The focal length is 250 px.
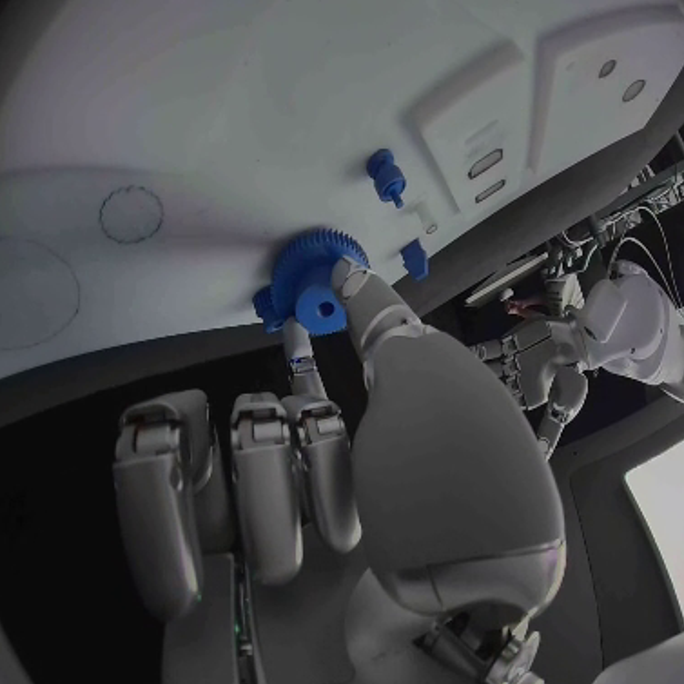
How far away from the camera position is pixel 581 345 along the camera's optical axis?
179 mm

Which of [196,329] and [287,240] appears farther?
[196,329]

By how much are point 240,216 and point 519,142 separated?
0.158m

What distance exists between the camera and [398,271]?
0.251 metres

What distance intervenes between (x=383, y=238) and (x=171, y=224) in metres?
0.139

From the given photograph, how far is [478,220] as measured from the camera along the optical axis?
0.206 m

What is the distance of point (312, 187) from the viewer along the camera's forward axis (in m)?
0.103

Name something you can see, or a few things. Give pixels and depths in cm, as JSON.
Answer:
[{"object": "gear", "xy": [311, 285], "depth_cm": 13.5}, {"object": "small blue peg", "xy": [381, 173], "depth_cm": 10.0}]

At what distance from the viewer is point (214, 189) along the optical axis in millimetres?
78

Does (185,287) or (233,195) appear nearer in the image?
(233,195)

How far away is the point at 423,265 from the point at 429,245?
38 millimetres

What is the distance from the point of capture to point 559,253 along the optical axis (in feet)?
3.283

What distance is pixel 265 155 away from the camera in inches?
3.00

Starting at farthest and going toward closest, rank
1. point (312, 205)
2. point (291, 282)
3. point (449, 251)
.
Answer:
point (449, 251) → point (291, 282) → point (312, 205)

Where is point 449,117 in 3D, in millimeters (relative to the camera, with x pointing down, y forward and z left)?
(-76, 80, -41)

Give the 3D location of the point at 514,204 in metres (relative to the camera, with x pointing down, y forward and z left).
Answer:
(-0.125, 0.208, -0.181)

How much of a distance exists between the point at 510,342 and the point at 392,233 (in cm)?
18.3

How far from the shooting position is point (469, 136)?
0.092 metres
